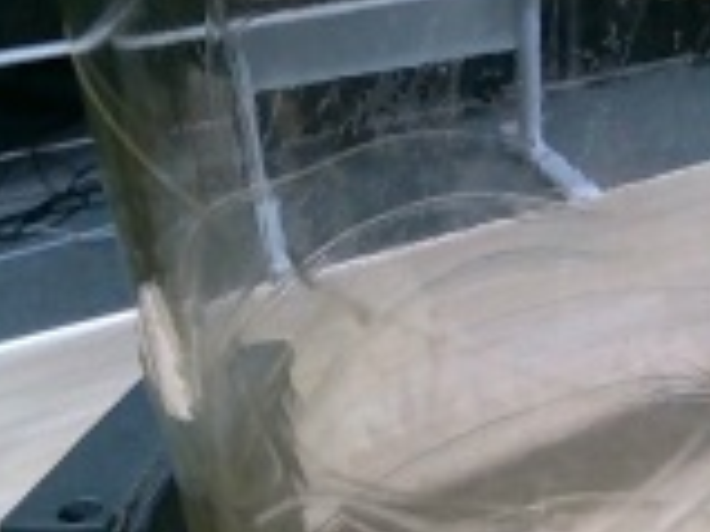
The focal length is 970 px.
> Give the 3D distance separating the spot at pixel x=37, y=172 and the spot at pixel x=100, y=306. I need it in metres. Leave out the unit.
0.570
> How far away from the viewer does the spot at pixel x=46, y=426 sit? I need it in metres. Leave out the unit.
0.420
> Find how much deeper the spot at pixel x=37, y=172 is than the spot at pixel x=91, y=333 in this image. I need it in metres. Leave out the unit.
1.764
